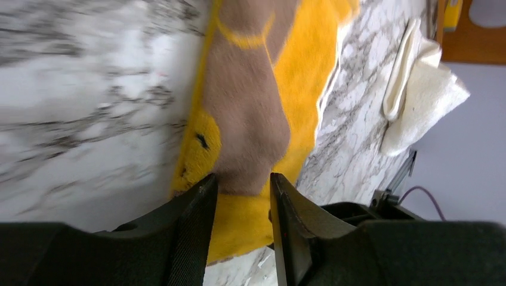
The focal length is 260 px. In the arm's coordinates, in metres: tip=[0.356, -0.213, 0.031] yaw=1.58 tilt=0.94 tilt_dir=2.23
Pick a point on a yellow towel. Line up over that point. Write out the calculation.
Yellow towel: at (266, 77)
Spot straight below the gripper: (236, 175)
Offset right in the image ≈ 0.018 m
Offset up in the image ≈ 0.055 m
Image right, in the arm's axes = (cos(yaw), sin(yaw)) = (cos(1.58), sin(1.58)) = (-0.009, 1.000)
Image up, in the arm's axes = (-sin(yaw), cos(yaw)) = (-1.000, -0.009)
Move = offset right × image right + offset up × image up = 0.018 × (-0.009, 1.000) + 0.055 × (-1.000, -0.009) = (-0.055, 0.018) m
Goal = tip + move = (0.356, -0.213) + (-0.055, 0.018) = (0.301, -0.195) m
Length of the move = √((-0.055)² + 0.018²) = 0.058 m
Already lined up (within 0.02 m)? 0.058 ≥ 0.02, so no
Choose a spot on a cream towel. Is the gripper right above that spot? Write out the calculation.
Cream towel: at (426, 90)
Spot straight below the gripper: (236, 175)
Offset right in the image ≈ 0.374 m
Offset up in the image ≈ 0.011 m
Image right, in the arm's axes = (cos(yaw), sin(yaw)) = (cos(1.58), sin(1.58)) = (-0.009, 1.000)
Image up, in the arm's axes = (-sin(yaw), cos(yaw)) = (-1.000, -0.009)
Move = offset right × image right + offset up × image up = 0.374 × (-0.009, 1.000) + 0.011 × (-1.000, -0.009) = (-0.014, 0.374) m
Goal = tip + move = (0.356, -0.213) + (-0.014, 0.374) = (0.342, 0.161) m
Length of the move = √((-0.014)² + 0.374²) = 0.374 m
Lined up (within 0.02 m)? 0.374 ≥ 0.02, so no
